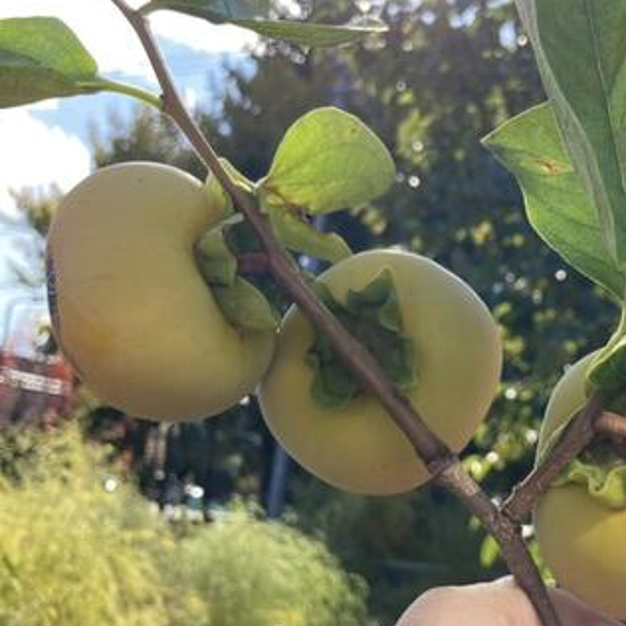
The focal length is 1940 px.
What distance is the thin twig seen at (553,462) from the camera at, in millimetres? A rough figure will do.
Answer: 504
